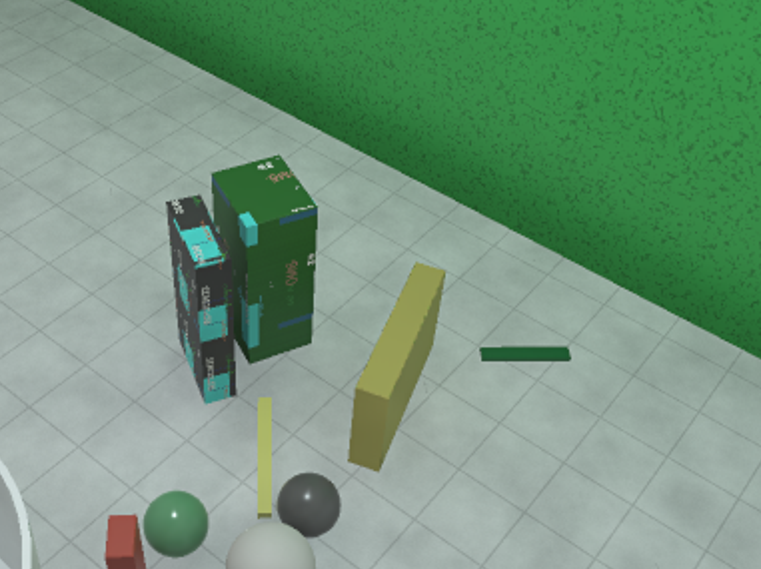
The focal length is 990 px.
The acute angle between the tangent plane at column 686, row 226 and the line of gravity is 0°.
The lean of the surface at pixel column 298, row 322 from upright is 0°.
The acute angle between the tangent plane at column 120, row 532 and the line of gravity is 90°.
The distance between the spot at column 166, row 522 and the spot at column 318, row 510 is 9.7cm.
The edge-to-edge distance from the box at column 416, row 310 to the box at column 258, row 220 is 6.6cm.
